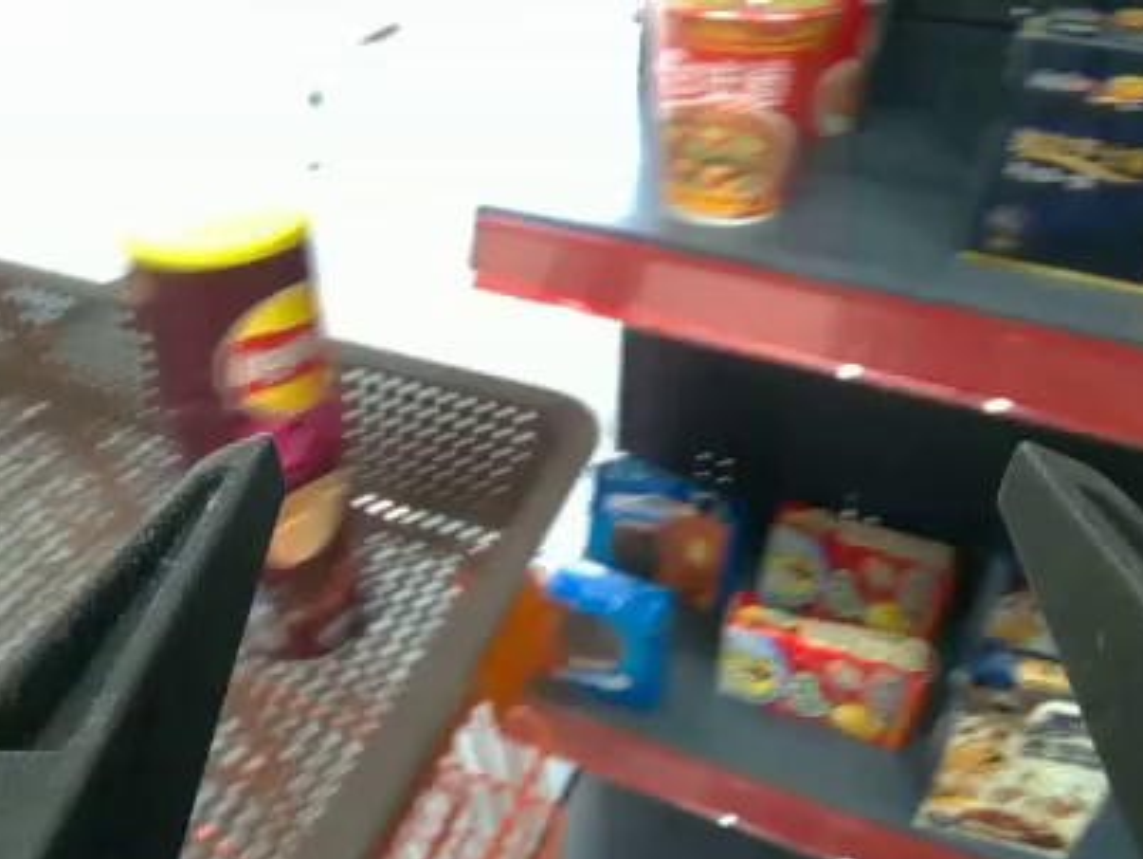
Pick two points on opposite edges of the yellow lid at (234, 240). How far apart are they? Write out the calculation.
Real size ≈ 5.5 cm
Edges: (135, 264), (304, 224)
Size in pixels = √((304 − 135)² + (264 − 224)²) = 174 px
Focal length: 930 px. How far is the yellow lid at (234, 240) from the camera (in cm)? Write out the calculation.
Depth = focal length × real size / size in pixels = 930 × 5.5 / 174 = 29.4 cm
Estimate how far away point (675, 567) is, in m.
0.830
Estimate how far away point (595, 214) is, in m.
0.495
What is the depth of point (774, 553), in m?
0.784
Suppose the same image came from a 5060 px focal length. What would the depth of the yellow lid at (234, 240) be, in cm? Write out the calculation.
Depth = focal length × real size / size in pixels = 5060 × 5.5 / 174 = 159.9 cm
